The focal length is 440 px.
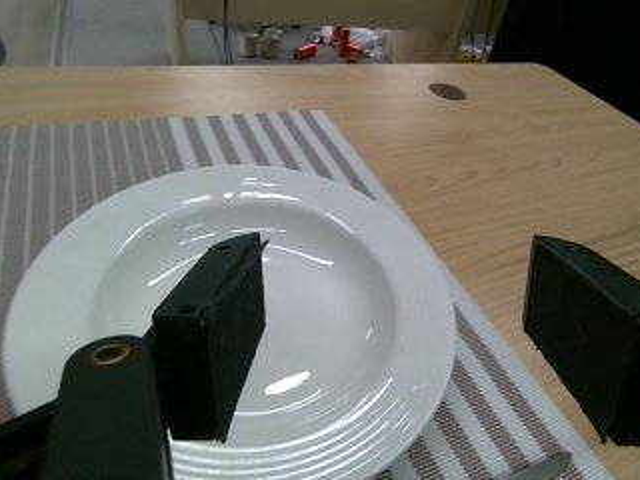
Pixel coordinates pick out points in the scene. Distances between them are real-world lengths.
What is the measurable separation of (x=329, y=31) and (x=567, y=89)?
2.187 metres

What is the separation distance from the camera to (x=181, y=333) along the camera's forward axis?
0.069m

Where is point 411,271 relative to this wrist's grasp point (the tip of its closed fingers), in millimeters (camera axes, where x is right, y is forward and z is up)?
(34, 138, -11)

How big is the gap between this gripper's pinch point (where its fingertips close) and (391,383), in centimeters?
10.9

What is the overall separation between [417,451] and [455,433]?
0.076 feet

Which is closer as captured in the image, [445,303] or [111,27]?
[445,303]

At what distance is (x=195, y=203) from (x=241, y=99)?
21.5 centimetres

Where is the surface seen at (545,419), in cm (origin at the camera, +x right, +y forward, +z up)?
(12.2, 22.4, -9.7)

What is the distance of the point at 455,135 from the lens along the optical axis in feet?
1.483

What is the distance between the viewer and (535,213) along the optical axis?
0.365 metres

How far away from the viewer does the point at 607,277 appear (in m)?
0.075

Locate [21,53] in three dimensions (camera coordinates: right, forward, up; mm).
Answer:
(-1297, 2003, 816)

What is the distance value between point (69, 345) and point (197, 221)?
100 mm

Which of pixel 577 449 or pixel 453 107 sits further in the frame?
pixel 453 107

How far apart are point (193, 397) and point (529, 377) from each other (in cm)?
22.8

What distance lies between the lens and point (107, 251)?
0.781ft

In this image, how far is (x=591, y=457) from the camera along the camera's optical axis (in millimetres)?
211

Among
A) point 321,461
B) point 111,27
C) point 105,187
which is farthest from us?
point 111,27

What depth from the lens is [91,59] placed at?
203.2 cm

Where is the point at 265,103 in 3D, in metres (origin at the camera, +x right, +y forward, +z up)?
(-0.055, 0.450, 0.140)

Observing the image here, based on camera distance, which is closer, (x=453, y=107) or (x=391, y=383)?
(x=391, y=383)

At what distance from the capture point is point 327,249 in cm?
27.8

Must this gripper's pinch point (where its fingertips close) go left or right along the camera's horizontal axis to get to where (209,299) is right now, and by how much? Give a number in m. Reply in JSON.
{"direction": "left", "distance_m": 0.038}

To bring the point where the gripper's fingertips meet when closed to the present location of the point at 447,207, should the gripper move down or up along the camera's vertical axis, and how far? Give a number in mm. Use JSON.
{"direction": "up", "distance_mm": 35}

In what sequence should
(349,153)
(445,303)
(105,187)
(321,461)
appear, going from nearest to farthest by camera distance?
1. (321,461)
2. (445,303)
3. (105,187)
4. (349,153)

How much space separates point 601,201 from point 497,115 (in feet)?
0.548

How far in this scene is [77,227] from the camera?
241 millimetres
